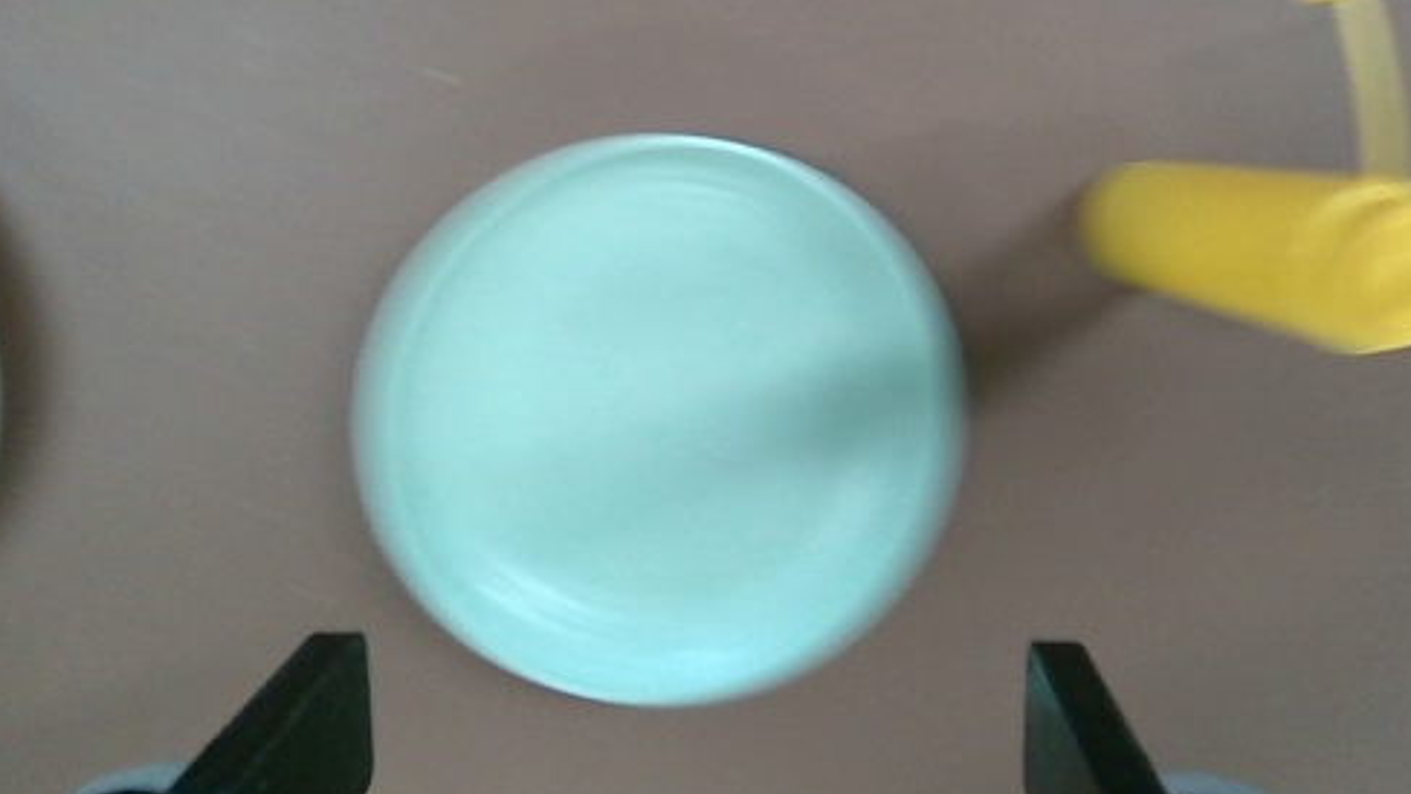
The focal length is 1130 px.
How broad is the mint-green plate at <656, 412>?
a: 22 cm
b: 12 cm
a
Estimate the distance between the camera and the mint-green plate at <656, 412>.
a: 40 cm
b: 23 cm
a
